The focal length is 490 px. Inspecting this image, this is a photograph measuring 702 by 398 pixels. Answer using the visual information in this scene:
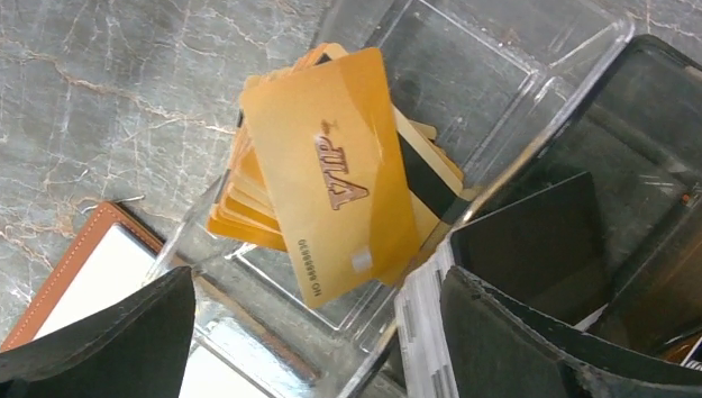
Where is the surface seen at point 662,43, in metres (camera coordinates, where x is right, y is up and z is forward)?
(0.123, 0.062, 0.202)

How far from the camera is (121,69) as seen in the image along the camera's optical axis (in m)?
0.226

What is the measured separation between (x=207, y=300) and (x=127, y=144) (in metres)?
0.085

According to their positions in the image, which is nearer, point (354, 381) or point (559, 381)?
point (559, 381)

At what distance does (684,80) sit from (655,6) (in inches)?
1.24

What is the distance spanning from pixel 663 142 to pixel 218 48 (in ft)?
0.632

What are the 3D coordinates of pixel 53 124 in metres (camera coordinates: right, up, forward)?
(-0.147, 0.037, 0.232)

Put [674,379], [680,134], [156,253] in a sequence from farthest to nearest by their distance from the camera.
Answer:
[156,253]
[680,134]
[674,379]

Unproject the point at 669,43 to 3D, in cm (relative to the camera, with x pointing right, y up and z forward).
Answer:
(12.6, 6.1, 20.2)

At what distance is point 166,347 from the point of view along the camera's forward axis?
0.115m

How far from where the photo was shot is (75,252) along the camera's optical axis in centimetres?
22.8

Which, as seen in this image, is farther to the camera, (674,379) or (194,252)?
(194,252)

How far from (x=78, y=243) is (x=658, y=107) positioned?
0.264 meters

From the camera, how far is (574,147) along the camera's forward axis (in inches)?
8.18

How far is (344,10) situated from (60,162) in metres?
0.156

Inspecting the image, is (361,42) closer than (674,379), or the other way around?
(674,379)

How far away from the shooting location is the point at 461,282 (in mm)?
131

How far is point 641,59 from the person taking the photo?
0.667 ft

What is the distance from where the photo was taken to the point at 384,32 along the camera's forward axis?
21.3 cm

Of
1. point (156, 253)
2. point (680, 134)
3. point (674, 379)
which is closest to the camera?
point (674, 379)

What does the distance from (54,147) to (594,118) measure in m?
0.249

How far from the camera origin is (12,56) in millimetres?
231

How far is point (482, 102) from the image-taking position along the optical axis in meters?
0.211
